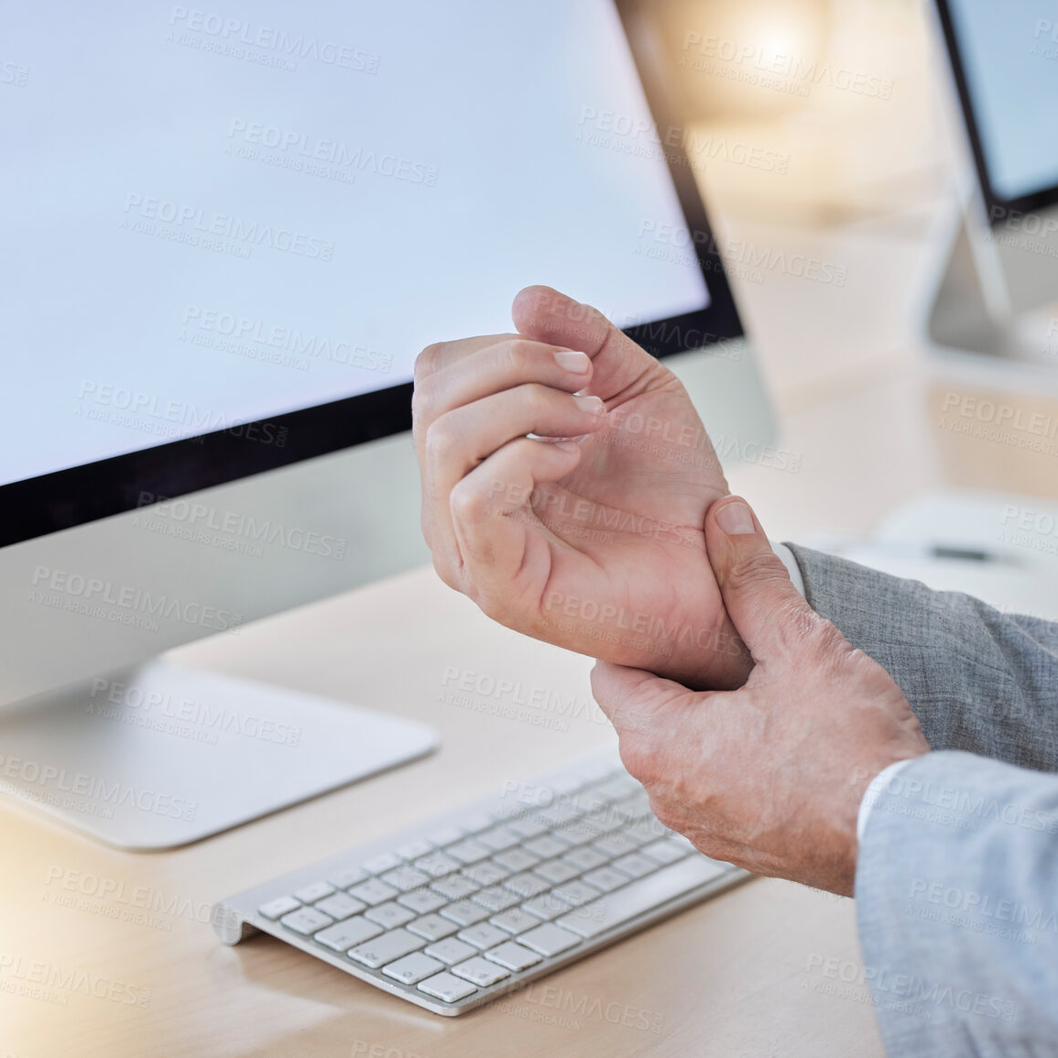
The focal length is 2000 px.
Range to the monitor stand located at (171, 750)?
Roughly 0.958 m from the viewpoint.

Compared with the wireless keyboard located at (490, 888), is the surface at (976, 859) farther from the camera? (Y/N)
N

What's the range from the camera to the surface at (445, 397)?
Looks like 0.811 m.

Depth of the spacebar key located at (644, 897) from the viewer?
Estimated at 0.840 m.

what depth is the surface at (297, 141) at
Close to 0.916 m.

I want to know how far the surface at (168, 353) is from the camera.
Approximately 0.883 m.

